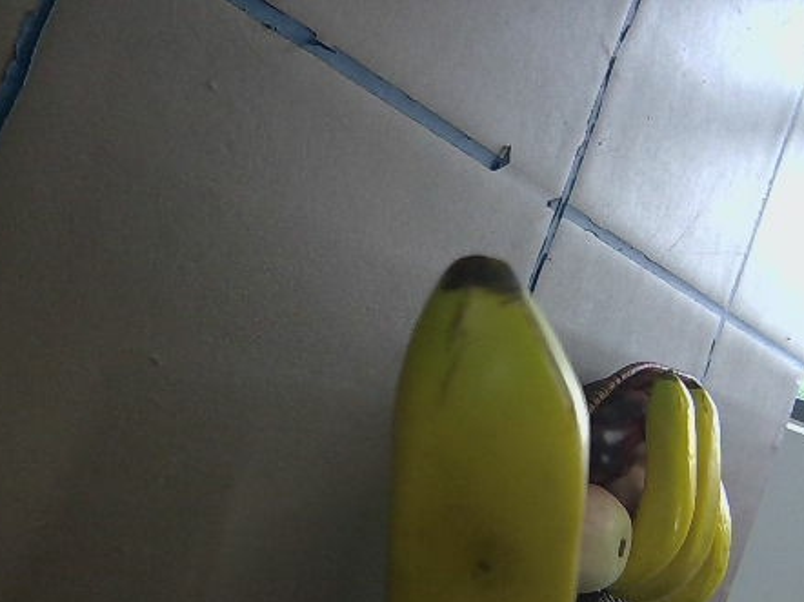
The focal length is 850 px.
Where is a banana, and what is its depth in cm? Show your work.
Pixel: (668, 493)
Opposite edges: (644, 580), (685, 388)
Apparent span = sqrt((685 - 644)**2 + (580 - 388)**2) = 196 px
Physical span ~ 14.7 cm
Distance from the camera = focal length * physical span / apparent span = 850 * 14.7 / 196 = 63.8 cm
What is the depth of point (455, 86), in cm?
48.6
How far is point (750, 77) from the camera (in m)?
0.801
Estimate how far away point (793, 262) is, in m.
1.039
